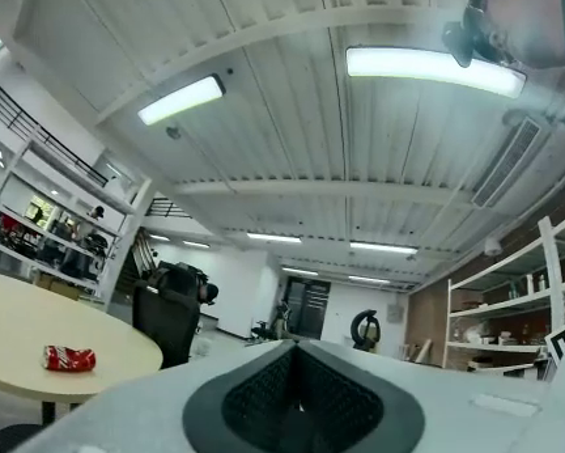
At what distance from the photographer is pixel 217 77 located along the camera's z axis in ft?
4.368

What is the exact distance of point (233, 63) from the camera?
146.8 cm

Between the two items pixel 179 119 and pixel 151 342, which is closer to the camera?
pixel 151 342

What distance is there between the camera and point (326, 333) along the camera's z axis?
4961mm

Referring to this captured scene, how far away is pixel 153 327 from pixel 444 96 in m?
2.526

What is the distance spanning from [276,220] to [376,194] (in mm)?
2134

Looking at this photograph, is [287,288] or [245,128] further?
[287,288]

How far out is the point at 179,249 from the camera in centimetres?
557.5

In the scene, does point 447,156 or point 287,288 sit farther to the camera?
point 287,288

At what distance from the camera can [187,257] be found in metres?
5.423

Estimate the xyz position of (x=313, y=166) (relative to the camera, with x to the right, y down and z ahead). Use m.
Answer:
(0.382, -0.754, 2.432)

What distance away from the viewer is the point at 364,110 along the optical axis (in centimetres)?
158.4

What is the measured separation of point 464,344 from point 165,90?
444.8 cm

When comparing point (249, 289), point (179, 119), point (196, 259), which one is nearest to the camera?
point (179, 119)

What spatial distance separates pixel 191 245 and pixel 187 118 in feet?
13.606

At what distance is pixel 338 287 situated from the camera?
17.700ft

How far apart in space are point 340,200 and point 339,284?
11.121ft

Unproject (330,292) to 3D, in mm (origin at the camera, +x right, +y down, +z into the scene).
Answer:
(1370, 1891, 5350)

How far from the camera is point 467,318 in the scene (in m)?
1.876

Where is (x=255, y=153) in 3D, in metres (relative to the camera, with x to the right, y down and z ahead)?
(-0.346, -0.937, 2.479)

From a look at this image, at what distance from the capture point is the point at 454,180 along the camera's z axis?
182.8 cm

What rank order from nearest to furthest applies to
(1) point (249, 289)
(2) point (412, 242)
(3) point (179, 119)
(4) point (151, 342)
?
(4) point (151, 342) < (3) point (179, 119) < (2) point (412, 242) < (1) point (249, 289)

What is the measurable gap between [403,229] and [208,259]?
4754mm
